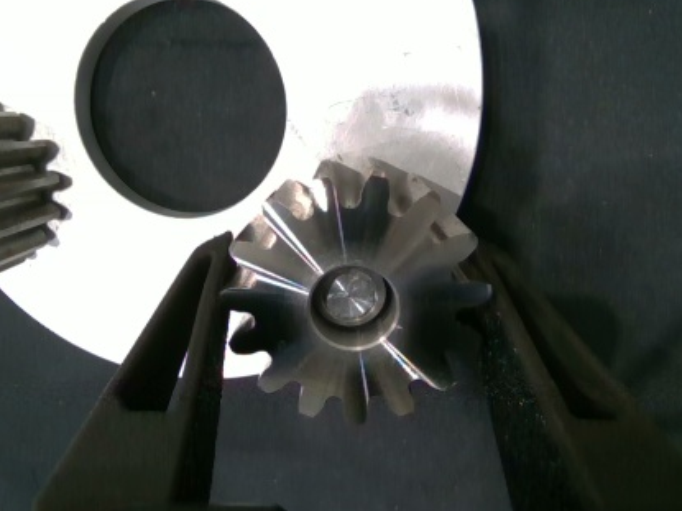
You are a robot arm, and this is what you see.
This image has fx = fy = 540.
**closer to camera: the spot at pixel (345,224) or the round silver plate near (419,76)?**
The spot at pixel (345,224) is closer.

**Determine whether the spot at pixel (645,313) is positioned at a distance of less than 31 centimeters from the camera.**
Yes.

**Tell me how much more distant the spot at pixel (41,439) is than the spot at pixel (597,114).**
Depth difference is 2.4 centimeters.

**How far away does the spot at pixel (56,38) sit from the point where this was shot?**
It's 11.8 centimeters away.

**What is the direct line distance between the spot at pixel (597,114) and the round silver plate near (419,76)?**
Approximately 4.4 centimeters.

